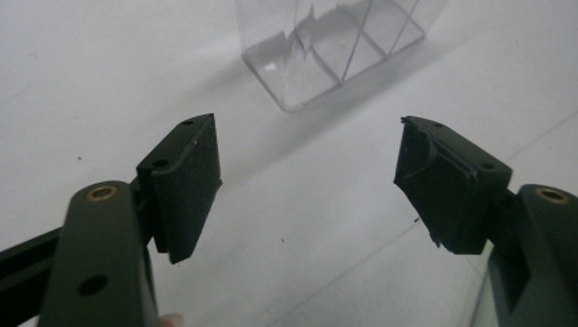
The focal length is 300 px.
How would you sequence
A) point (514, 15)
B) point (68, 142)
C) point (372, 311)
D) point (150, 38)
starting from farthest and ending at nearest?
point (514, 15) > point (150, 38) > point (68, 142) > point (372, 311)

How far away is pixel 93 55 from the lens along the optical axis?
0.193 m

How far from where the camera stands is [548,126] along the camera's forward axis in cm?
19.2

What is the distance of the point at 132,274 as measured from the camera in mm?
53

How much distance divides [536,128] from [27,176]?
1.004 ft

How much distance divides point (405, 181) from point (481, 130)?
118 mm

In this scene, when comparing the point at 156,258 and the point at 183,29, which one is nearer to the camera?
the point at 156,258

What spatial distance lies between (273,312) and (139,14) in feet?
0.708

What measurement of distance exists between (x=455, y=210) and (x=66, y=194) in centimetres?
18.1

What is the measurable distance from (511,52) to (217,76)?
0.213 m

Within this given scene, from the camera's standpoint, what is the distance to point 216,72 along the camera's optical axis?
19.3 centimetres

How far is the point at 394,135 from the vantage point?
0.600 ft

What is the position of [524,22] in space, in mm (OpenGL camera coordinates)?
(183, 109, -226)

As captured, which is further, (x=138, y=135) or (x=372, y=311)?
(x=138, y=135)

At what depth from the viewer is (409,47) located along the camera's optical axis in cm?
21.2

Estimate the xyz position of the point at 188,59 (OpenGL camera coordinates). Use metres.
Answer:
(-0.066, 0.069, -0.197)

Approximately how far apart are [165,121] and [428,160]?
0.146 m

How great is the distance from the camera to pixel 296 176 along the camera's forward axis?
0.168m

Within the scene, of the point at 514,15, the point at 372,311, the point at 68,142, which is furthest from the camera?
the point at 514,15

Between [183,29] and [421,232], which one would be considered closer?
[421,232]

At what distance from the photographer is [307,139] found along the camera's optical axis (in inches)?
7.00

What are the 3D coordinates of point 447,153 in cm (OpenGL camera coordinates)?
(4.6, 0.3, -8.5)

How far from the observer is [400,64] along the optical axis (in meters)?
0.205
